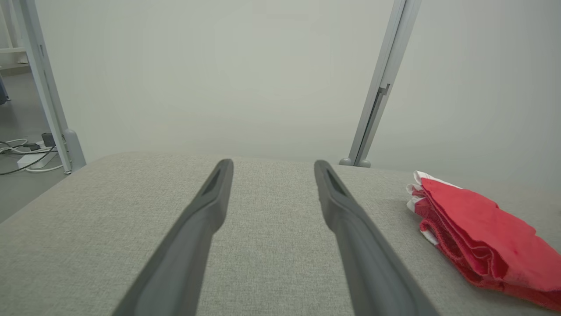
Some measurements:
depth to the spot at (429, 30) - 0.57 m
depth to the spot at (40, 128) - 0.98 m
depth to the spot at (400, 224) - 0.29 m
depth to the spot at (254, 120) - 0.69 m
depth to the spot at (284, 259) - 0.23 m
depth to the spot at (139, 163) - 0.38 m
